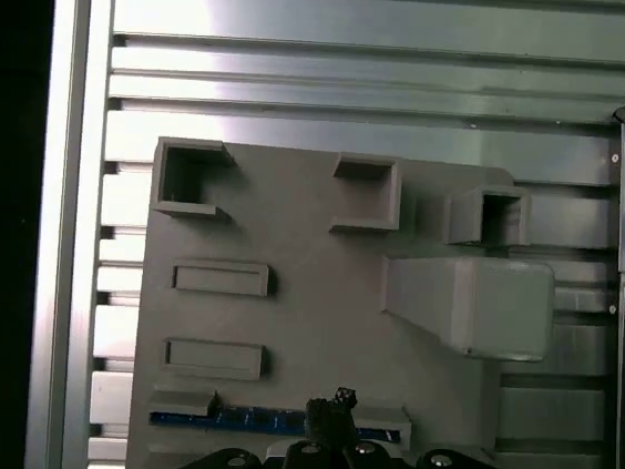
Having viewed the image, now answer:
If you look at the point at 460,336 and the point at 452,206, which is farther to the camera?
the point at 452,206

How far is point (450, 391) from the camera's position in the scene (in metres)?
0.261

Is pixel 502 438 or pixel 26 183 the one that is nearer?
pixel 502 438

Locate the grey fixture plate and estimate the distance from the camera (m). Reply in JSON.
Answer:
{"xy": [314, 307], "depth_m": 0.258}

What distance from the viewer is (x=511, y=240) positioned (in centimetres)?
23.6

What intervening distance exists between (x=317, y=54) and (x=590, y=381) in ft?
0.868

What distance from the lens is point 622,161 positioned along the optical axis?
0.270m

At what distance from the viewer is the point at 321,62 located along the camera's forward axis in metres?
0.274

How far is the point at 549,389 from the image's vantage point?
269 mm

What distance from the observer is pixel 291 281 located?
0.258 m

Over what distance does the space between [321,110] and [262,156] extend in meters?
0.048

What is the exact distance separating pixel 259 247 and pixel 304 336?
2.29 inches

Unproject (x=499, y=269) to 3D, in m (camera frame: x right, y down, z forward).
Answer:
(0.053, 0.010, 0.125)

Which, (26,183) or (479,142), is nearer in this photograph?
(479,142)

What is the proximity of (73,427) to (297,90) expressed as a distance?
0.244 m

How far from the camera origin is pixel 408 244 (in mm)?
264

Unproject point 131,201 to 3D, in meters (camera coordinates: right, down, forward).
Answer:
(-0.110, -0.020, 0.263)

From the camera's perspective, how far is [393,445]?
0.764ft
